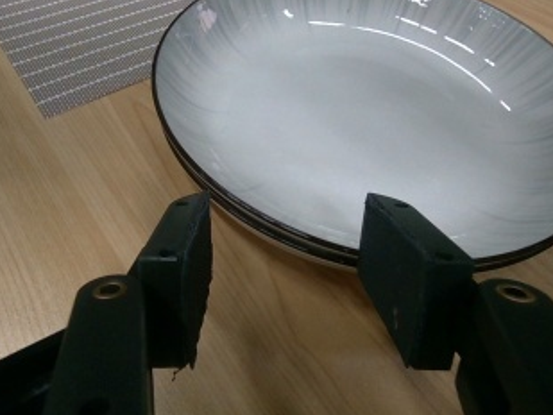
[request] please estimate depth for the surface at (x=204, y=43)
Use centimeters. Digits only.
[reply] 18.2
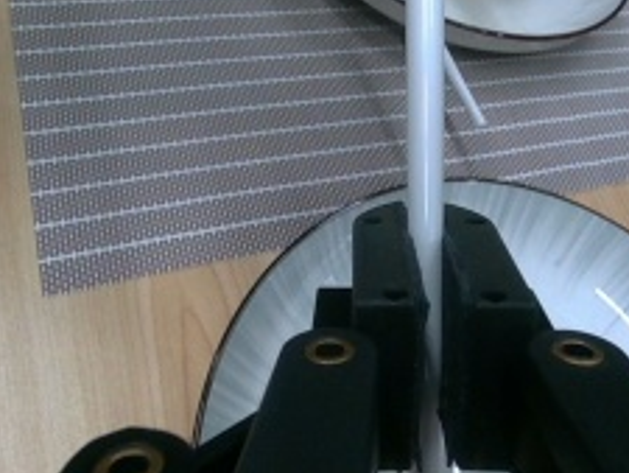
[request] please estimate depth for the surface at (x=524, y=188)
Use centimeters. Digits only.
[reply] 19.9
